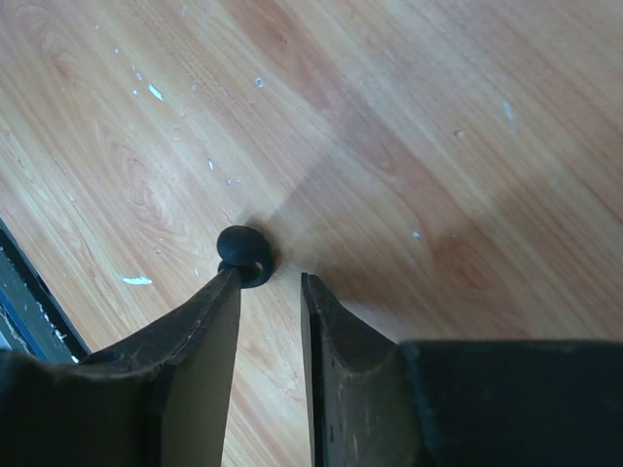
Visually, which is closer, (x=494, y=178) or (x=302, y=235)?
(x=494, y=178)

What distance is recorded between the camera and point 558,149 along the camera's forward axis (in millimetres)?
98

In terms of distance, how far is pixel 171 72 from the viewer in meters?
0.155

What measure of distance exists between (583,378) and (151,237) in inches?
7.61

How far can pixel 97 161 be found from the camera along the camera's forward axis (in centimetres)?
20.3

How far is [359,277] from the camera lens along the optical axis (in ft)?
0.459

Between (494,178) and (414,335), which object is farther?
(414,335)

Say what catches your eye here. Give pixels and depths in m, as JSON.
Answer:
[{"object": "wooden table", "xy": [481, 127], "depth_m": 0.105}]

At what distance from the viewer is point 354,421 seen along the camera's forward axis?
5.7cm

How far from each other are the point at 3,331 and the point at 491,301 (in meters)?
0.445

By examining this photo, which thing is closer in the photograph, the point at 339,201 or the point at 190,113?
the point at 339,201

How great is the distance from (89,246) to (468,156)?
217mm

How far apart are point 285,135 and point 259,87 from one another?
0.018 metres

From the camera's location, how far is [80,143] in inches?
8.12

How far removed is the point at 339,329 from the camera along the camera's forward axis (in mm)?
92

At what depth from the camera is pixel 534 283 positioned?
111 mm

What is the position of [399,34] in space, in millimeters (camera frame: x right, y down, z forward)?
(22, -51, 107)

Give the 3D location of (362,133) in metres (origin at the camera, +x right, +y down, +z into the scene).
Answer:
(0.015, -0.029, 0.122)
